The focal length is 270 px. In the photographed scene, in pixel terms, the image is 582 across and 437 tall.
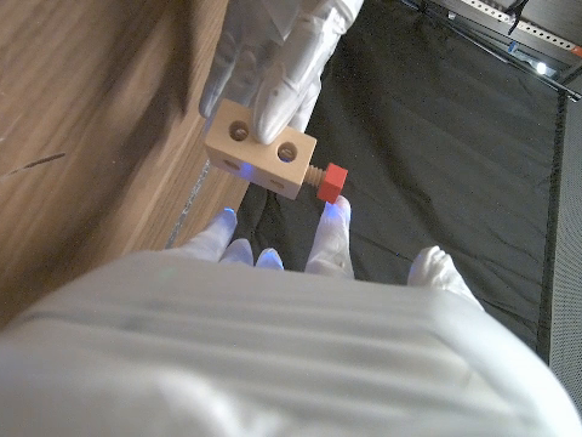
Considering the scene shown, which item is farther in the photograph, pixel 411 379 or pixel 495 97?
pixel 495 97

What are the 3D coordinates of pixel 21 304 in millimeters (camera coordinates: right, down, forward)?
(-160, 47, 164)

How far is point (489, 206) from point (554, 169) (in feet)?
0.92

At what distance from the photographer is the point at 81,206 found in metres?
0.18

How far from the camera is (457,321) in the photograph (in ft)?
0.20

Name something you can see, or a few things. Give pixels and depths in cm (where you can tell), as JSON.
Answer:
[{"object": "screw", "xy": [330, 183]}, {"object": "block", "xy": [258, 154], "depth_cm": 15.7}]

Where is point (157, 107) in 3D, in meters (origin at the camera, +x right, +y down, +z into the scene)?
(-0.107, -0.082, 0.223)

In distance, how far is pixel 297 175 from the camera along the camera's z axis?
0.521ft

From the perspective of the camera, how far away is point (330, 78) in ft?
2.50

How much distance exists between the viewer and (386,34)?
83.6 centimetres

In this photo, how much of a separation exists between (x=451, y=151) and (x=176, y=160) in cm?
74.7

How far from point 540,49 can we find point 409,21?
1.60 m

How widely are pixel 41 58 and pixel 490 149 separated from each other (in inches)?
37.46

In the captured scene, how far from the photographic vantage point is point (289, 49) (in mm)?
140

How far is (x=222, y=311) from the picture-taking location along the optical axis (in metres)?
0.06

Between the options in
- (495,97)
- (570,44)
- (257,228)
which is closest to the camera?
(257,228)

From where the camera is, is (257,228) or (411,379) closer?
(411,379)

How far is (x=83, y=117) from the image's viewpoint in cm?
16.1
